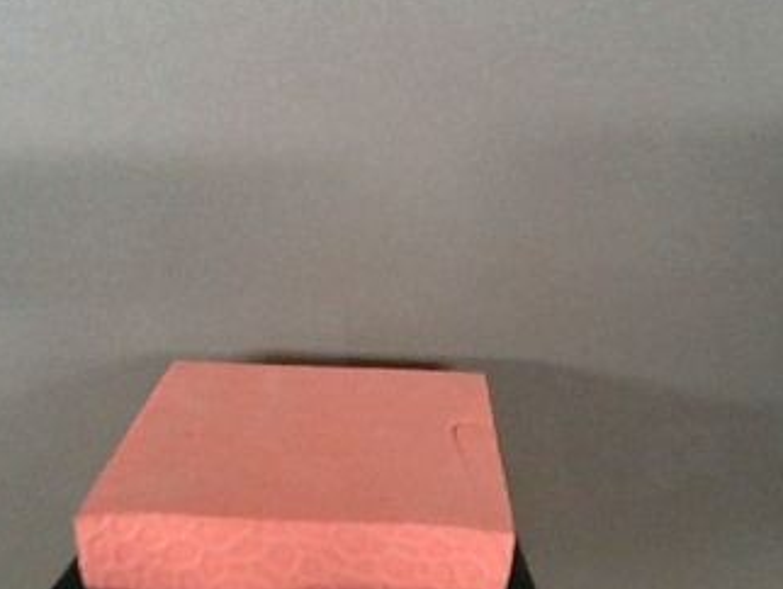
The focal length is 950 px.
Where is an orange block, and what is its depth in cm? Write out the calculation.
Pixel: (297, 536)
Opposite edges: (86, 582), (504, 582)
Size in the image = 504 - 86 = 418 px
Physical size ≈ 5.8 cm
Distance from the camera = focal length × physical size / size in the image = 950 × 5.8 / 418 = 13.2 cm
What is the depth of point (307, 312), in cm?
19.4
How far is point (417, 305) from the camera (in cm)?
19.2
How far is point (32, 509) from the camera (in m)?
0.209
